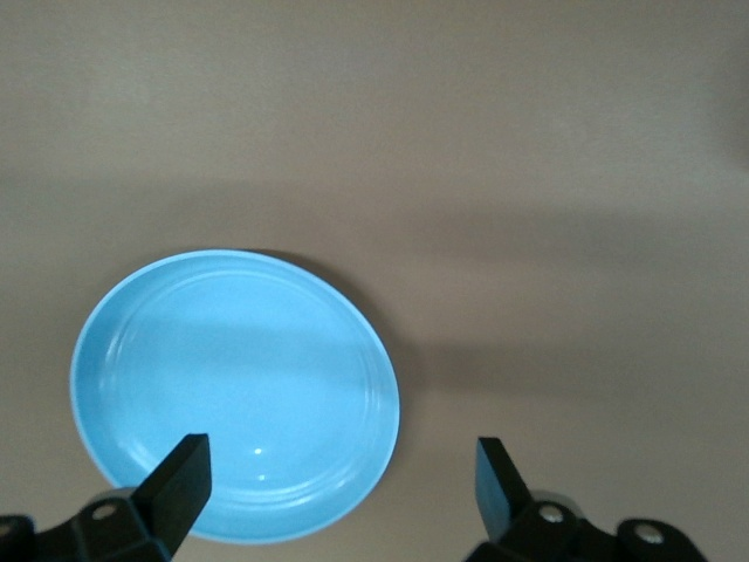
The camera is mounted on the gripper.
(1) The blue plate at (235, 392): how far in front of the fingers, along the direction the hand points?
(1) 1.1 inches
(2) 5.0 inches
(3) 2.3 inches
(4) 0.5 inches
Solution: 2
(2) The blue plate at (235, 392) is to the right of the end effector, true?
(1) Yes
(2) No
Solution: 2
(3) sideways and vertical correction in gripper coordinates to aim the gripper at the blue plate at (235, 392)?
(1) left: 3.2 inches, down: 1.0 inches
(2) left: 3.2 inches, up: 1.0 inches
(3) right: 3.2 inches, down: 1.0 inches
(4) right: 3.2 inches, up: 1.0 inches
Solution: 1
